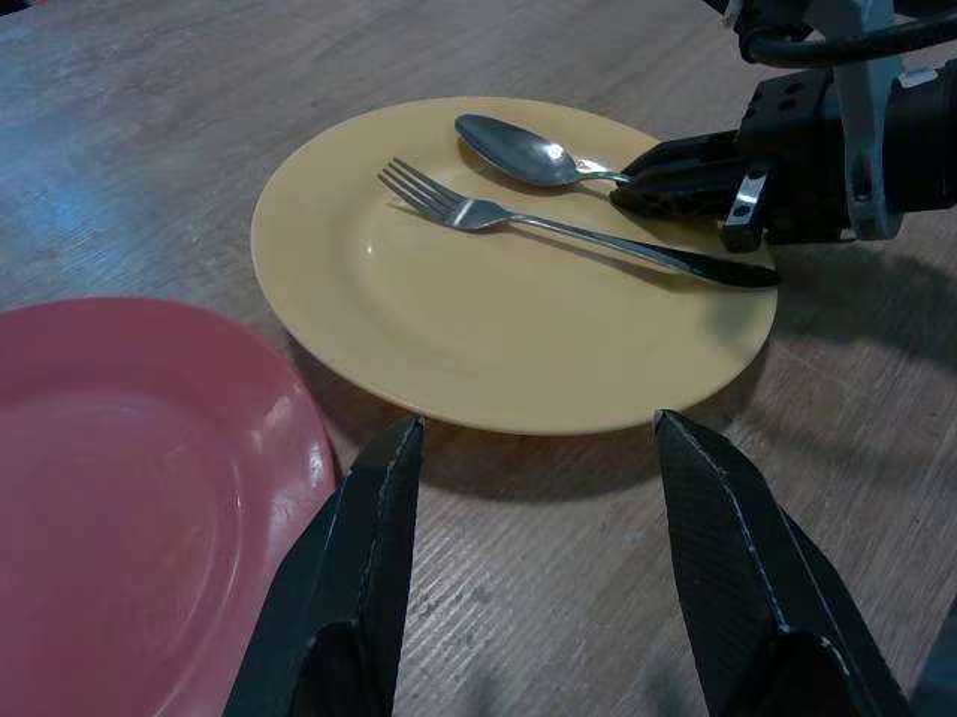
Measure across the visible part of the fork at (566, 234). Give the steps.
Actual size ~ 17.8 cm
Edges: (380, 179), (746, 288)
Size in the image = sqrt((746 - 380)**2 + (288 - 179)**2) = 382 px
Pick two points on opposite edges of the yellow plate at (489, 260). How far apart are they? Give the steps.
Actual size ~ 22.0 cm
Edges: (254, 214), (771, 317)
Size in the image = sqrt((771 - 254)**2 + (317 - 214)**2) = 527 px
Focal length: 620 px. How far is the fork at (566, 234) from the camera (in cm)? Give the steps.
Distance = focal length * actual size / size in the image = 620 * 17.8 / 382 = 28.9 cm
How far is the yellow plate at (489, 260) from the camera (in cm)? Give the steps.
Distance = focal length * actual size / size in the image = 620 * 22.0 / 527 = 25.9 cm
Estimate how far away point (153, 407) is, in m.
0.225
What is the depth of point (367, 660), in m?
0.070
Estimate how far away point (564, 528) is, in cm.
21.6
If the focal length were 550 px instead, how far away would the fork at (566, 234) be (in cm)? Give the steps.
Distance = focal length * actual size / size in the image = 550 * 17.8 / 382 = 25.6 cm
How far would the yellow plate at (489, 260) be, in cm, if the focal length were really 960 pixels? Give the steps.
Distance = focal length * actual size / size in the image = 960 * 22.0 / 527 = 40.1 cm
